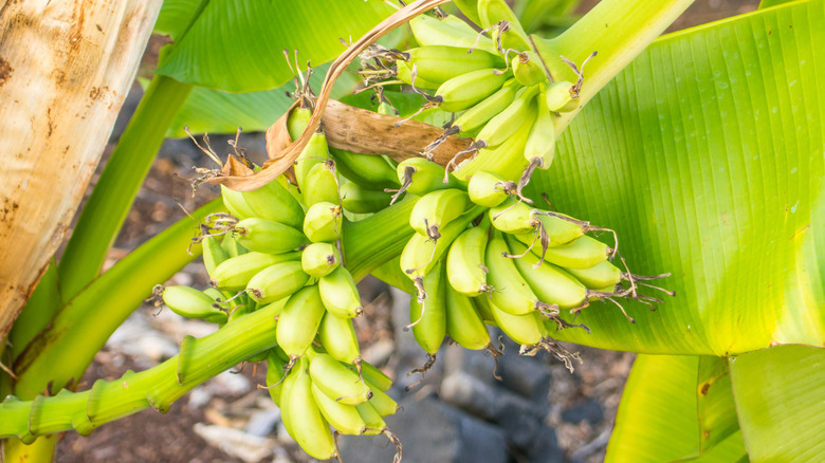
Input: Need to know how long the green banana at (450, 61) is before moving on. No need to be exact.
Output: 9 cm
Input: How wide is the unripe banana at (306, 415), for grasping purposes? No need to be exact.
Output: 4 cm
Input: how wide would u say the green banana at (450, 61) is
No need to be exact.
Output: 3 cm
